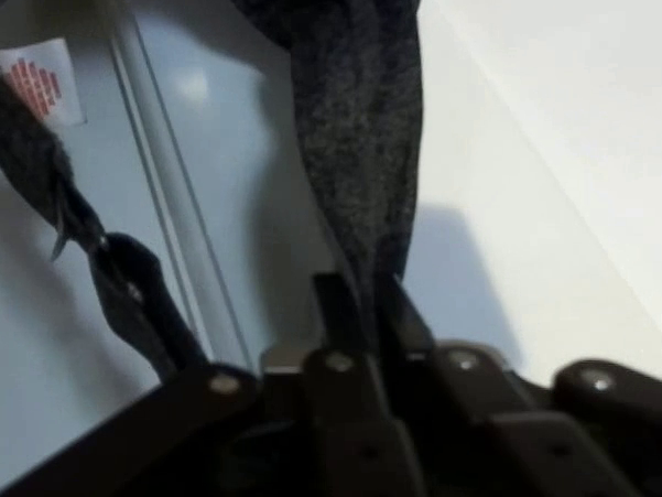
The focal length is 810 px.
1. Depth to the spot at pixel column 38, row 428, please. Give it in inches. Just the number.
9.0
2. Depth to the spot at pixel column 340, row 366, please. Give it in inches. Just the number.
5.0
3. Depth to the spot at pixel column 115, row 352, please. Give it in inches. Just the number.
9.5
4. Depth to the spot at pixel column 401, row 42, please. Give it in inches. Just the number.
8.4
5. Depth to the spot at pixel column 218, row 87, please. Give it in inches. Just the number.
10.5
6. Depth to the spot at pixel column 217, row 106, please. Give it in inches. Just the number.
10.4
